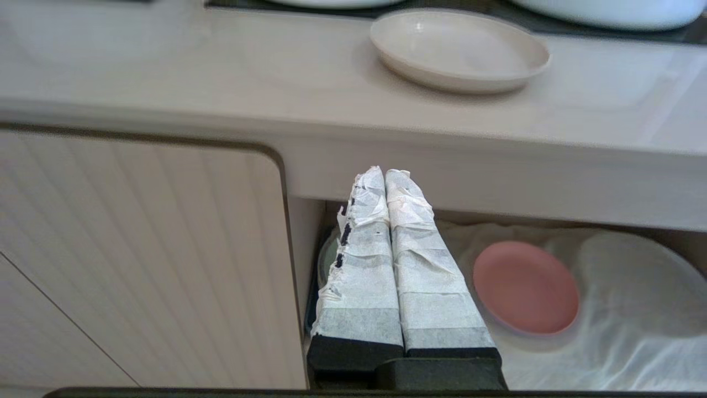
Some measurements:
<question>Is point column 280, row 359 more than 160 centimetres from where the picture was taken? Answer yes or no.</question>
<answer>No</answer>
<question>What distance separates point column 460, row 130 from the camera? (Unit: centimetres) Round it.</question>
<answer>31 centimetres</answer>
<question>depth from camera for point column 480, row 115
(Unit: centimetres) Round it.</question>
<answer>34 centimetres</answer>
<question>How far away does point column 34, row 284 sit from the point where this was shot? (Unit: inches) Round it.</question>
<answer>21 inches</answer>
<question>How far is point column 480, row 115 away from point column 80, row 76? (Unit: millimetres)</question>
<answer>390 millimetres</answer>
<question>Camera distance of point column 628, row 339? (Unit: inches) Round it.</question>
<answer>25 inches</answer>
